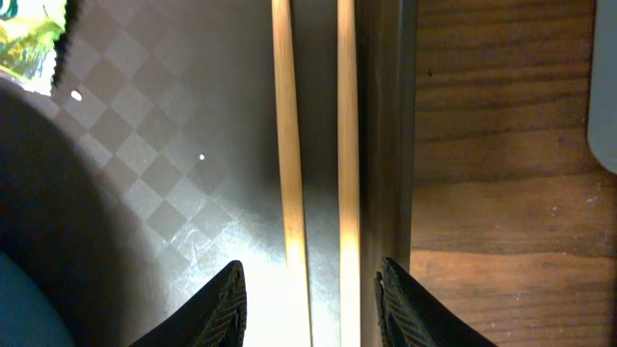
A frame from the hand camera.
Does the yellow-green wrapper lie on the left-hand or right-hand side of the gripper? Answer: From what I can see, left.
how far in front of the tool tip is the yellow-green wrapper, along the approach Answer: 0.044m or so.
